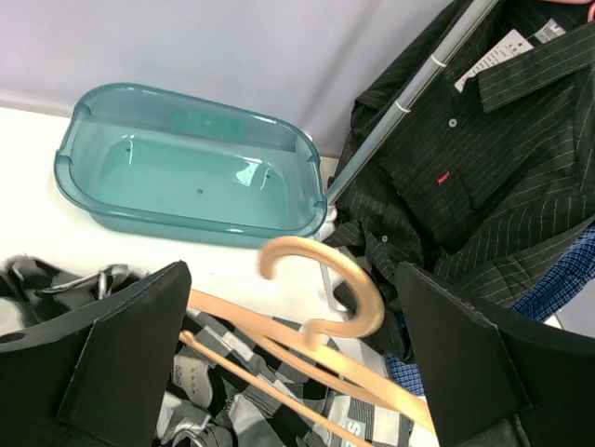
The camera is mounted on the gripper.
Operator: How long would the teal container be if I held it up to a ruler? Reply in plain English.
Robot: close to 36.6 cm
